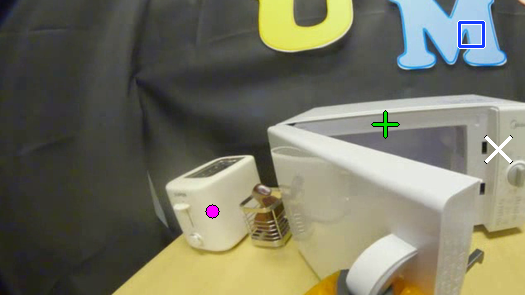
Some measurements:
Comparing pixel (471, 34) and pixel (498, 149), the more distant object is pixel (471, 34).
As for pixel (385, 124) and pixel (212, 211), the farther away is pixel (212, 211).
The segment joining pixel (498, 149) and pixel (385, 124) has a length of 193 millimetres.
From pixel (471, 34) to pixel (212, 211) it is 897 millimetres.
